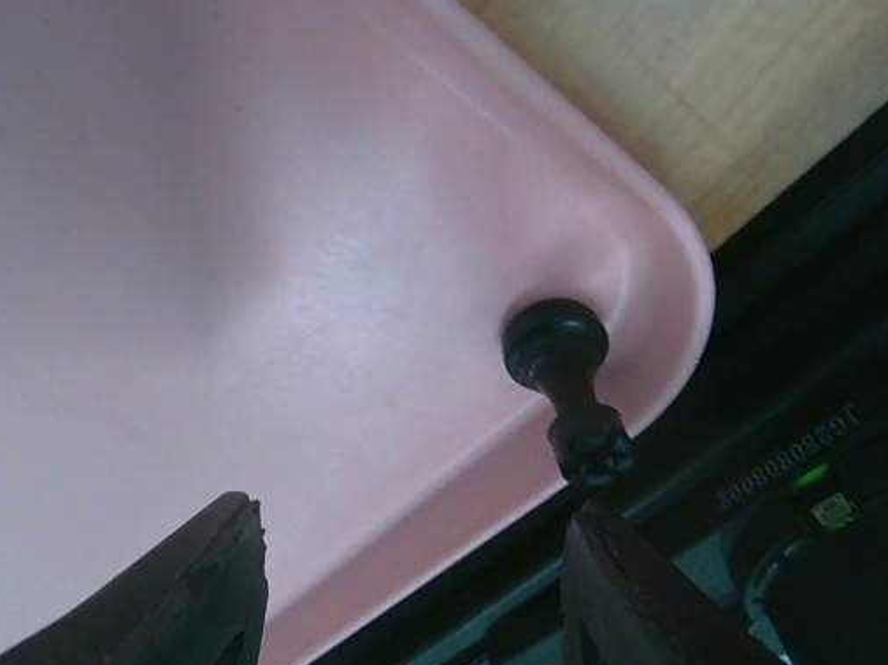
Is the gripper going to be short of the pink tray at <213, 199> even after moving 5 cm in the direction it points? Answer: Nope.
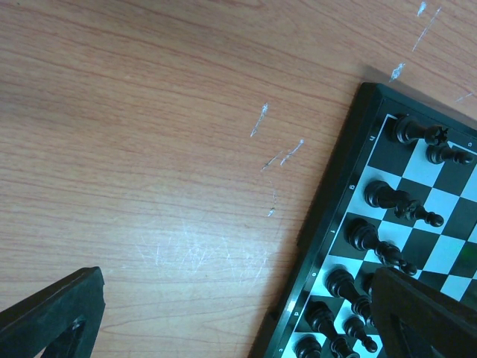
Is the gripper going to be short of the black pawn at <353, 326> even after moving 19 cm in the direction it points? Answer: Nope.
